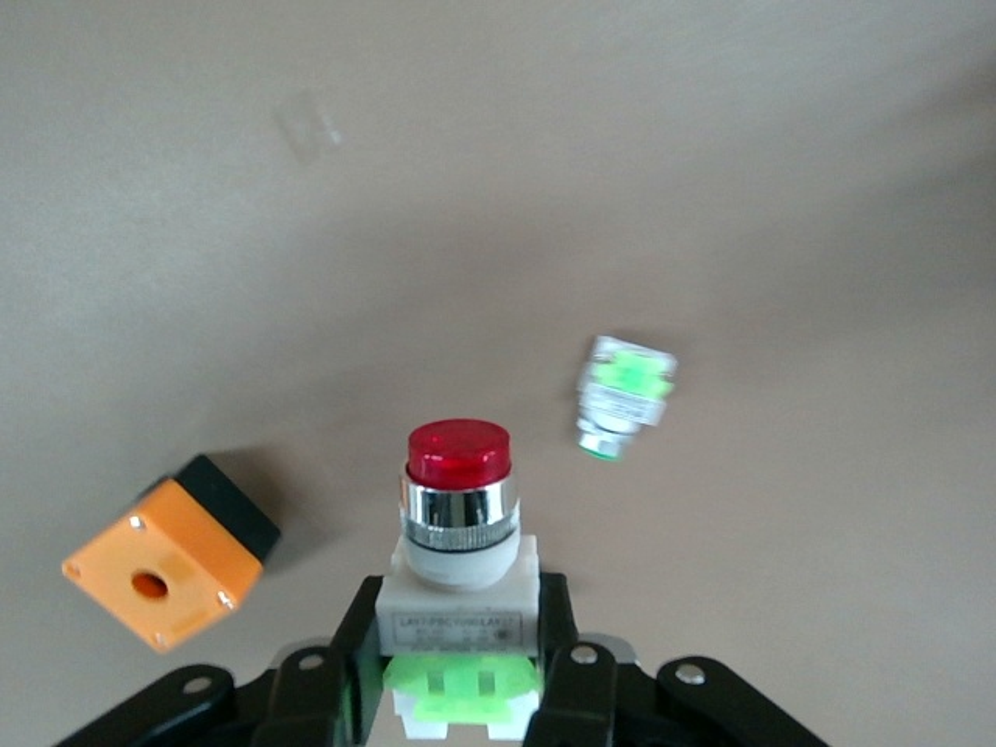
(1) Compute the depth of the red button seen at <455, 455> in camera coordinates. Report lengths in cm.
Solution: 13.0 cm
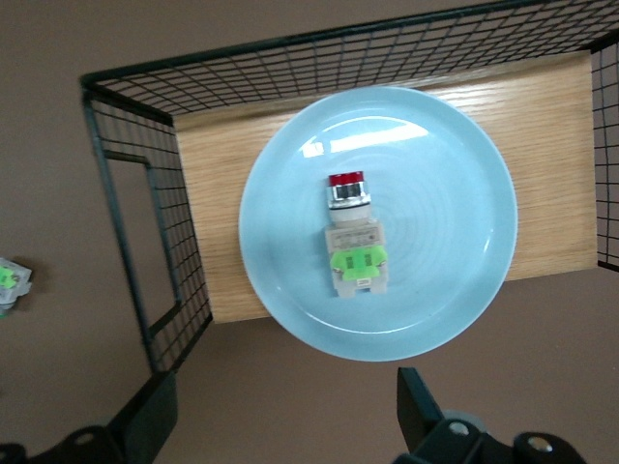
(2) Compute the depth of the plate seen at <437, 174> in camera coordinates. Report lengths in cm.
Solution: 24.9 cm
